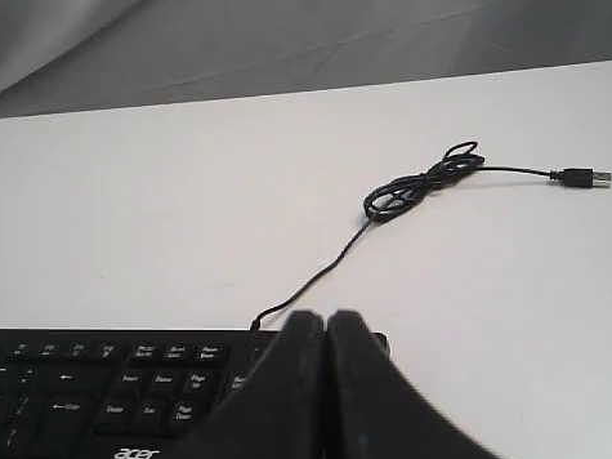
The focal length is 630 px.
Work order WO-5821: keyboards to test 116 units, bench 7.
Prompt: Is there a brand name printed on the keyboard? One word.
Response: Yes

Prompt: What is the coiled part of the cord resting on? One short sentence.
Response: The coiled part of the cord is resting on the white table surface.

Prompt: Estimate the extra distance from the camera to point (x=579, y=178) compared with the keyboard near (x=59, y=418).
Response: 12.0 centimetres

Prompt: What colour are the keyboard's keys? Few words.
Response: Black

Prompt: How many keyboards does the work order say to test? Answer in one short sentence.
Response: The work order says to test 116 units.

